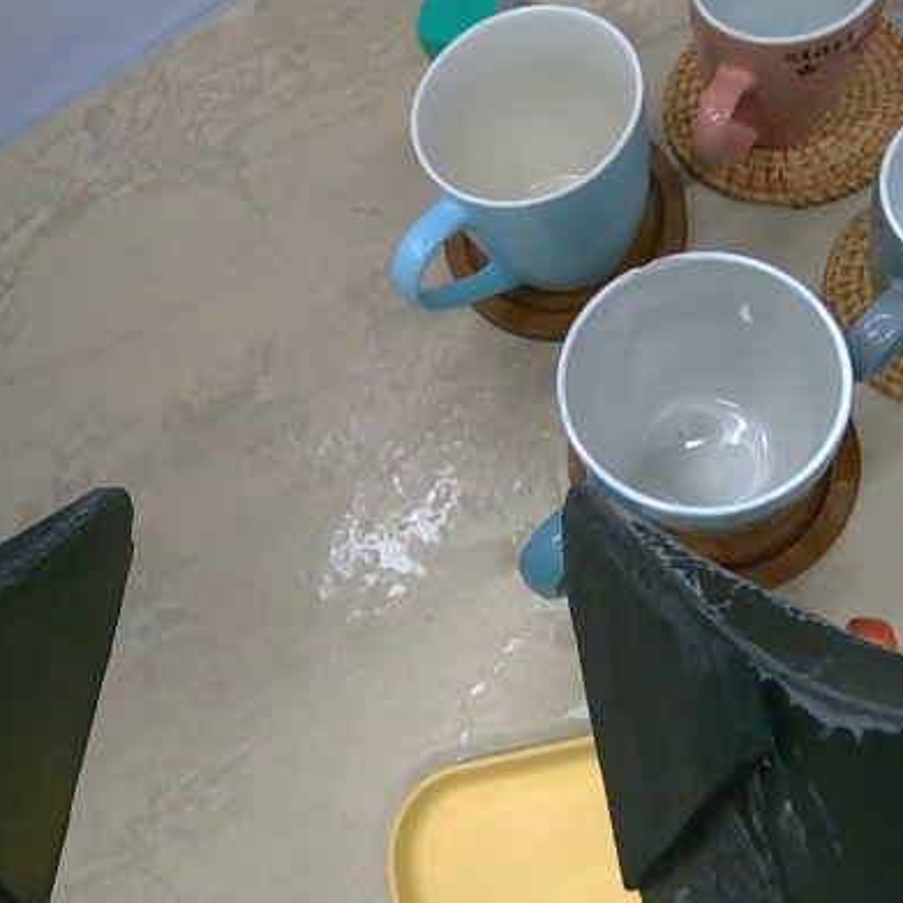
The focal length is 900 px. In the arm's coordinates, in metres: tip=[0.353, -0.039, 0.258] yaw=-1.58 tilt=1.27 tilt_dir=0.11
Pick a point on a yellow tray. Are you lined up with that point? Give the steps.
Yellow tray: at (509, 827)
Where the gripper would land, going straight down: (579, 649)
Gap right in the picture ≈ -0.031 m
Gap up in the picture ≈ -0.064 m
Picture right, in the arm's axes = (cos(yaw), sin(yaw)) = (cos(-1.58), sin(-1.58)) = (-0.009, -1.000)
Picture up, in the arm's axes = (-sin(yaw), cos(yaw)) = (1.000, -0.009)
Move = gap right · picture right + gap up · picture up = -0.031 · (-0.009, -1.000) + (-0.064) · (1.000, -0.009) = (-0.064, 0.032) m
Goal = tip + move = (0.353, -0.039) + (-0.064, 0.032) = (0.289, -0.007) m
Distance to move = √((-0.064)² + 0.032²) = 0.072 m
Lined up (within 0.02 m)? 0.072 ≥ 0.02, so no
